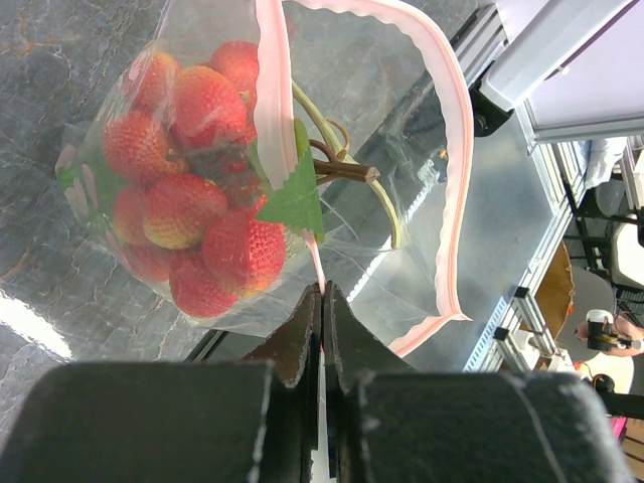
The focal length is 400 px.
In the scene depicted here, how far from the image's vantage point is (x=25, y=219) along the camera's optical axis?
0.331m

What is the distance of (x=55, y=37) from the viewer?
1.089 ft

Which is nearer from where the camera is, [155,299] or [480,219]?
[155,299]

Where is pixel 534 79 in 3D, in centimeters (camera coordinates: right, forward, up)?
(24.1, 45.5, 19.0)

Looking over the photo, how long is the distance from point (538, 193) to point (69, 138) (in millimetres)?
906

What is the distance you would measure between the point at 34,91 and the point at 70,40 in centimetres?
5.5

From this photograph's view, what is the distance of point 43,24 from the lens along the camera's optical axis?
1.071 feet

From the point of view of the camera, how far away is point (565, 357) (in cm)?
100.1

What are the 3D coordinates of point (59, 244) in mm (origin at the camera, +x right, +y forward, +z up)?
(-239, 348, -1)

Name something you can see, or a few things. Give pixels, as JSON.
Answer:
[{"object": "strawberries", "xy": [200, 191]}]

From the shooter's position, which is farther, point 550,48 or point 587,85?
point 587,85

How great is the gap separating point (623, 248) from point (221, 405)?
3.177 metres

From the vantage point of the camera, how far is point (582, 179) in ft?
3.445

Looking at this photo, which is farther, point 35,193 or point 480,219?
point 480,219

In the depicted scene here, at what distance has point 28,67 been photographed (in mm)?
323

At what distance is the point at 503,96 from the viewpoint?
1.601 feet

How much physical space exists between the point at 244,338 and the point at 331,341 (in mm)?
400

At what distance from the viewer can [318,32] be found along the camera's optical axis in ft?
1.610
